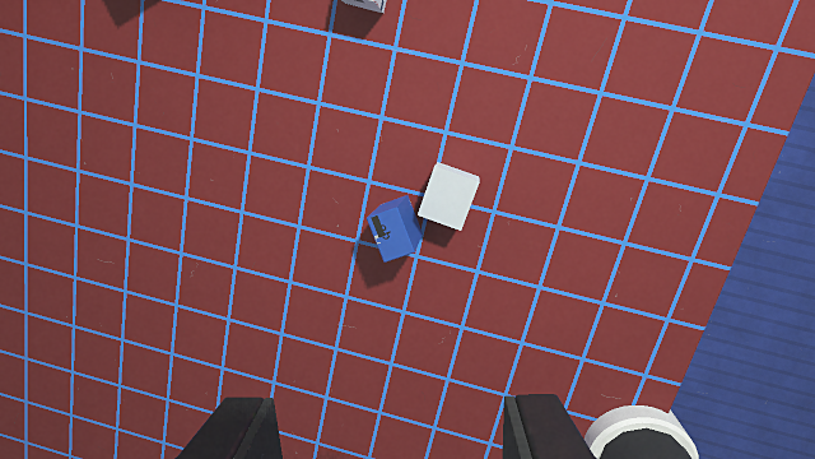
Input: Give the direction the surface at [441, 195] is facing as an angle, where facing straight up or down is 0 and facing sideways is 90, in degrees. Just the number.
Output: 0
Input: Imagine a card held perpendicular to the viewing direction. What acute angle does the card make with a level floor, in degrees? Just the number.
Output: 15
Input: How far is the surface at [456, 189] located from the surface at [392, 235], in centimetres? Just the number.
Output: 6
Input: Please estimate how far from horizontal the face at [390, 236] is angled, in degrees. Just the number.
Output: 0
